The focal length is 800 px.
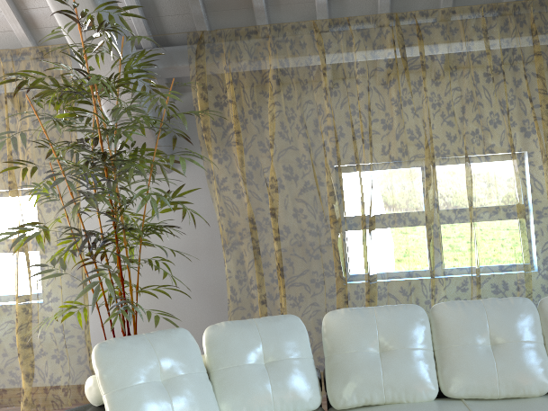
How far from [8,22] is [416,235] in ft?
22.4

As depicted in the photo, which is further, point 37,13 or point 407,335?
point 37,13

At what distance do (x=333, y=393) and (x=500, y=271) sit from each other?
25.3 feet

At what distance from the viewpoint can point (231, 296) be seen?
11643mm

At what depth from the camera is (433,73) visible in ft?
36.3

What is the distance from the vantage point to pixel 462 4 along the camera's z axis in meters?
5.57

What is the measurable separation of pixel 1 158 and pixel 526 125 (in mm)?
8365

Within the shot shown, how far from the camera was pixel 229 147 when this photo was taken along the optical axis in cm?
1218

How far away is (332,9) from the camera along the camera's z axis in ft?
18.3

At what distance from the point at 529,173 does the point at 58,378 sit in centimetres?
768

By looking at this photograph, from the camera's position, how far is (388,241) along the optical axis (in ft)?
35.4

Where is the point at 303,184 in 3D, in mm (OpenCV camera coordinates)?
(431, -302, 11605)

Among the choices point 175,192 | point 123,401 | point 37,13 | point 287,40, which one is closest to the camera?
point 123,401

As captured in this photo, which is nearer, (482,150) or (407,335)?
(407,335)

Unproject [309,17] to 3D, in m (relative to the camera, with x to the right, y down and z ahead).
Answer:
(0.26, -1.34, 5.64)

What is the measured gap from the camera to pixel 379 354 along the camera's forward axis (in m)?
3.51

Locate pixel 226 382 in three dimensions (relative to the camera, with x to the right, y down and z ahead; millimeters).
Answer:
(-203, 751, 3406)

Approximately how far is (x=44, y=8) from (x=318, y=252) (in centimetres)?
658

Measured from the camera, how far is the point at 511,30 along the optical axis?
10272 mm

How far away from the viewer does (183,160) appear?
13.6 feet

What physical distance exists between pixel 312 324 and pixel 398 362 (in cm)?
749

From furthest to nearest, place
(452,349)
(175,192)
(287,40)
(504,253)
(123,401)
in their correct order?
(287,40) → (504,253) → (175,192) → (452,349) → (123,401)
